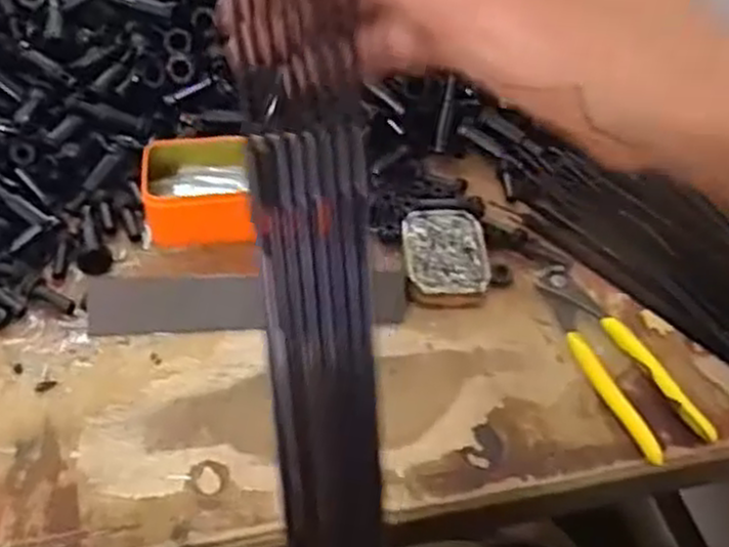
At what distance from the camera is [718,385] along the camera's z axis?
53.3 cm

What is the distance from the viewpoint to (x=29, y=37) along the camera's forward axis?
0.681m

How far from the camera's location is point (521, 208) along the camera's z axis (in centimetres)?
65.1

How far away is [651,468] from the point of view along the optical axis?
489mm

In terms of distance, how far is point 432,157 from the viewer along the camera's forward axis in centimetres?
69.2

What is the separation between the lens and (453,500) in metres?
0.468

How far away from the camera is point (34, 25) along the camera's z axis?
0.686 m

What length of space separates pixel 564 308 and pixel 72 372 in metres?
0.346

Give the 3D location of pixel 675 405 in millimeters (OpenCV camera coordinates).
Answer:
(205, 87, 513)

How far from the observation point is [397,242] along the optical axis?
60.9cm

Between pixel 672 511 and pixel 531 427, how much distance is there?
2.182 ft

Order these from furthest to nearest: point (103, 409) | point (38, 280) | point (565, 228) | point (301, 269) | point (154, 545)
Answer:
point (565, 228), point (38, 280), point (103, 409), point (154, 545), point (301, 269)

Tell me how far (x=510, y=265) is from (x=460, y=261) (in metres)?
0.047

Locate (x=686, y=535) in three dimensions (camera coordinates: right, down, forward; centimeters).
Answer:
(42.5, 34.5, 102.5)

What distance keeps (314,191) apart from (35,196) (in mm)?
443

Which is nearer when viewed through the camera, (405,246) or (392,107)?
(405,246)

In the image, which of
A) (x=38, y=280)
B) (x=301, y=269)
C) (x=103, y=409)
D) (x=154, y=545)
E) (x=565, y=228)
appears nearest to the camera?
(x=301, y=269)

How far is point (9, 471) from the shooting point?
18.57 inches

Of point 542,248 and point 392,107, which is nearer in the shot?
point 542,248

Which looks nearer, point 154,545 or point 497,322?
point 154,545

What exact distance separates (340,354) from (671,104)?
4.83 inches

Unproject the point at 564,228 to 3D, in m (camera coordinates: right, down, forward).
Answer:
(0.161, -0.036, 0.627)

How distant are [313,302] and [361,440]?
50mm
